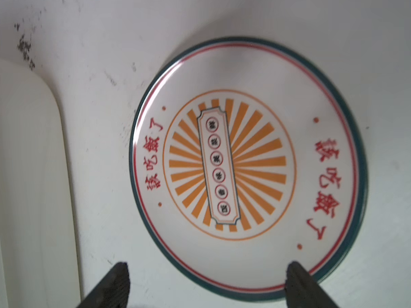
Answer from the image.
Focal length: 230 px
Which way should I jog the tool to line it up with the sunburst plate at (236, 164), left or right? right
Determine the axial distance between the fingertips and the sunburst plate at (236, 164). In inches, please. 3.5
